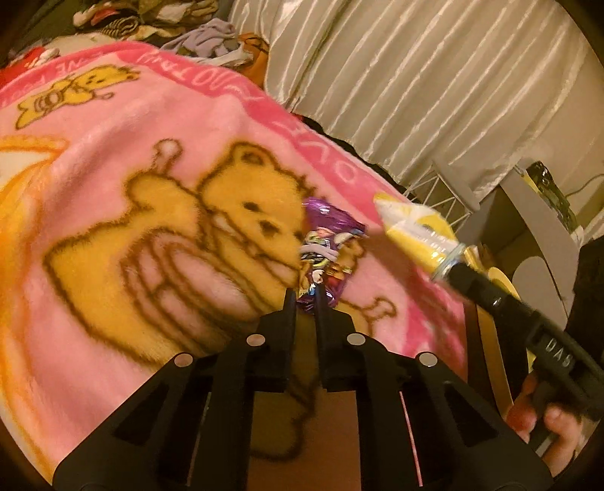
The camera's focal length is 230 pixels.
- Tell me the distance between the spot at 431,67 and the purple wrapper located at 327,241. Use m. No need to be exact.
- 1.27 m
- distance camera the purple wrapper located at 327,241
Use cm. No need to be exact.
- 14 cm
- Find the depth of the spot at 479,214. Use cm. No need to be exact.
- 114 cm
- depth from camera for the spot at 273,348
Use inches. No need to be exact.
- 3 in
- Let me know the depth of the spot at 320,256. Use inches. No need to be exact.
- 5 in
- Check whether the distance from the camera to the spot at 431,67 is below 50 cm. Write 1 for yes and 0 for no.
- 0
